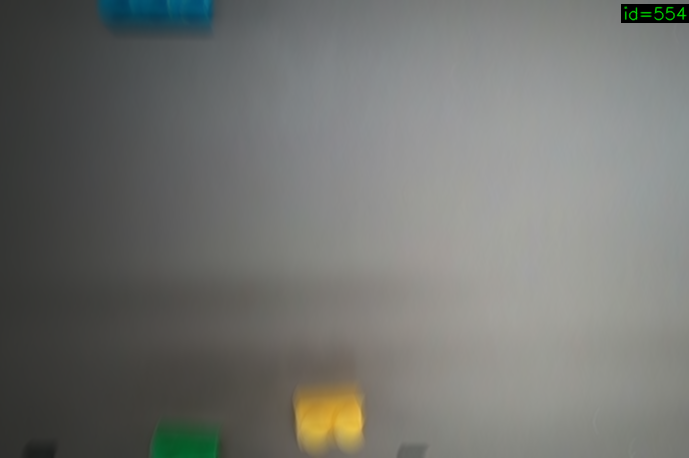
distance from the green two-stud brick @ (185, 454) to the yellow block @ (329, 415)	5.5 inches.
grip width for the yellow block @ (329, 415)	2.5 inches.
